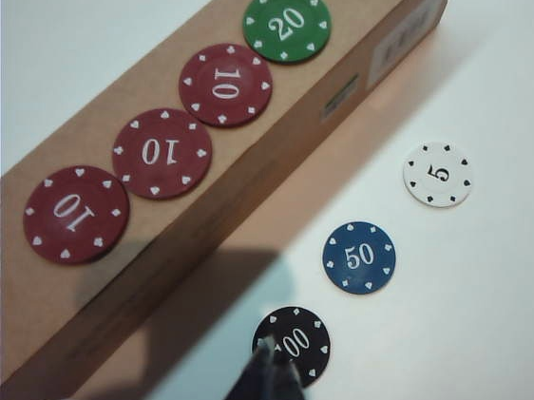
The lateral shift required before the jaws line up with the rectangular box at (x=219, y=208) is 3.3 cm to the left.
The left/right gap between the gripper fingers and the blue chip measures 3.4 cm to the right.
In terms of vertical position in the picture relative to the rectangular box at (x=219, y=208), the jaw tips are further down.
